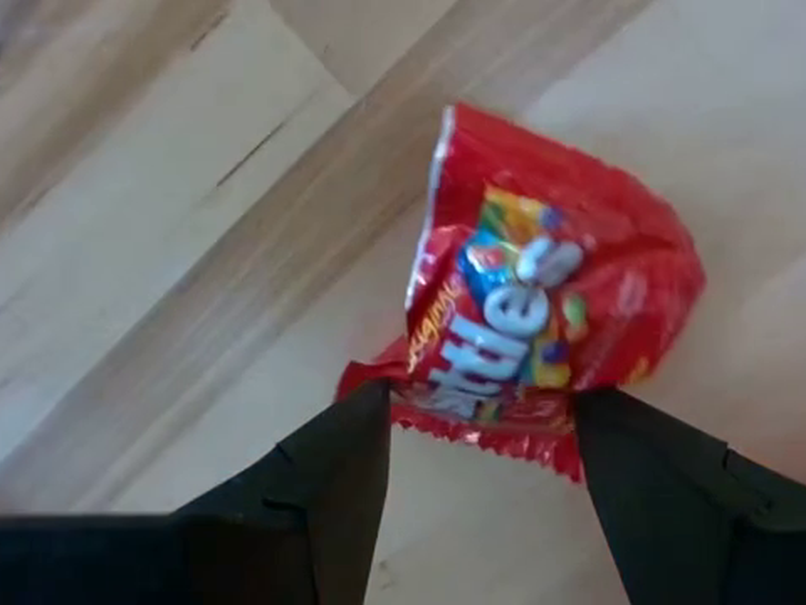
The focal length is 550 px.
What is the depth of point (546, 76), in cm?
9.8
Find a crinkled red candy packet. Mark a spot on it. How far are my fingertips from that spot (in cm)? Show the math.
Where the fingertips would meet: at (486, 403), depth ≈ 11.0 cm
Crinkled red candy packet: at (556, 283), depth ≈ 8.6 cm
Forward = object depth - fingertip depth = 8.6 - 11.0 = -2.4 cm
Right of the fingertips ≈ 0.9 cm
Down from the fingertips ≈ -2.3 cm
Total distance = sqrt(forward^2 + right^2 + down^2) = sqrt((-2.4)^2 + 0.9^2 + (-2.3)^2) = 3.4 cm
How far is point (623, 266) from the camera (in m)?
0.086
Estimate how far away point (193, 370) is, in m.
0.117
